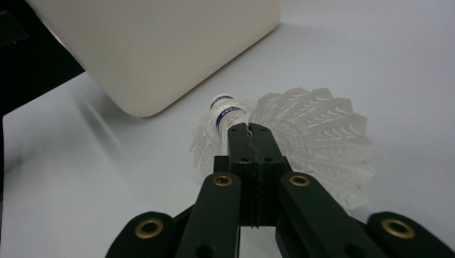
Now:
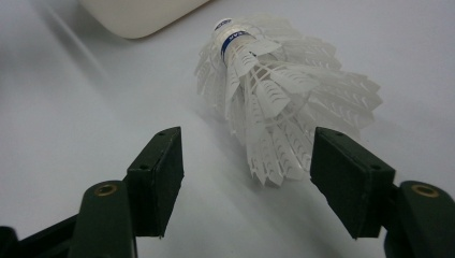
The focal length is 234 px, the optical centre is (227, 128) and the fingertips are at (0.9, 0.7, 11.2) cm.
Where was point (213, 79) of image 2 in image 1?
[209, 150]
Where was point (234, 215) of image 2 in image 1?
out of view
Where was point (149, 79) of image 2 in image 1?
[158, 152]
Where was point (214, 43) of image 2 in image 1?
[209, 118]
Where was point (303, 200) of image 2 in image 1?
out of view
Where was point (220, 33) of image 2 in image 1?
[214, 109]
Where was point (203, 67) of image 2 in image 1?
[199, 141]
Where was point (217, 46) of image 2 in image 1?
[212, 121]
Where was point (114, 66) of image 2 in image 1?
[130, 143]
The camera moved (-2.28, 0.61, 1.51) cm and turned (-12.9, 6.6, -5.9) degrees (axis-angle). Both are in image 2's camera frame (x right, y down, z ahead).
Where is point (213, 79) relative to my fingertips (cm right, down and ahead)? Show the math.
Match in image 1: (209, 150)
Lens distortion: small
With the camera's turn undone = (209, 150) rotated by (12.9, -6.6, 5.9) degrees = (182, 94)
Disparity in x = 182 - 213 = -31 px
Pixels from centre = 182 - 227 = -45 px
Depth = (focal length · move right - pixels from centre · move ahead) / disparity = (234 · (-2.28) - (-45) · 1.51) / (-31) = (-533.52 - (-67.95)) / (-31) = -465.57 / (-31) = 15.0 cm
Right of the camera = (x - centre x) · depth / focal length = (213 - 227) · 15.0 / 234 = -0.9 cm
Down from the camera = (y - centre y) · depth / focal length = (79 - 128) · 15.0 / 234 = -3.1 cm
Offset = (right, down, depth) - fingertips = (-0.9, -3.1, 15.0) - (0.9, 0.7, 11.2) = (-1.8, -3.8, 3.8) cm
Between the fingers? no
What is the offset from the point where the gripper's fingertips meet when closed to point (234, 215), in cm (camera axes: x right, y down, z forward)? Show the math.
Match in image 1: out of view, so can't triangulate
Depth ≈ 11.9 cm
Right of the camera = (x - centre x) · depth / focal length = (234 - 227) · 11.9 / 234 = 0.4 cm
Down from the camera = (y - centre y) · depth / focal length = (215 - 128) · 11.9 / 234 = 4.4 cm
Offset = (right, down, depth) - fingertips = (0.4, 4.4, 11.9) - (0.9, 0.7, 11.2) = (-0.5, 3.7, 0.7) cm
Between the fingers? no
